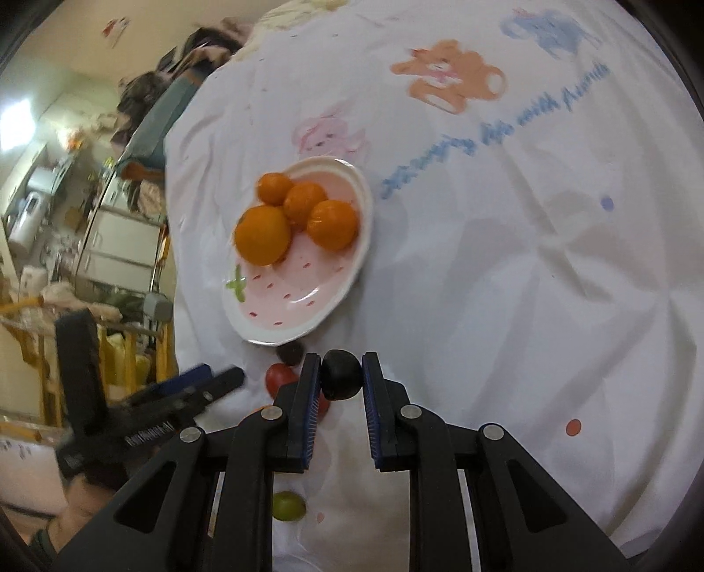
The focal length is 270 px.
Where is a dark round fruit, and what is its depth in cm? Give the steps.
Position in the image: (341, 380)
Edges: (339, 349), (343, 400)
Size in the image = √((343 − 339)² + (400 − 349)²) = 51 px
True size ≈ 2.2 cm
Depth = focal length × true size / size in the image = 270 × 2.2 / 51 = 11.6 cm
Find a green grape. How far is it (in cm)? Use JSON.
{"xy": [288, 506], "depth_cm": 17.5}
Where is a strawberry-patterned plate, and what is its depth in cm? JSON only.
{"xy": [303, 303], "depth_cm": 24.9}
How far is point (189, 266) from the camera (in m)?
0.358
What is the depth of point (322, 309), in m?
0.215
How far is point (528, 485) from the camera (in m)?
0.044
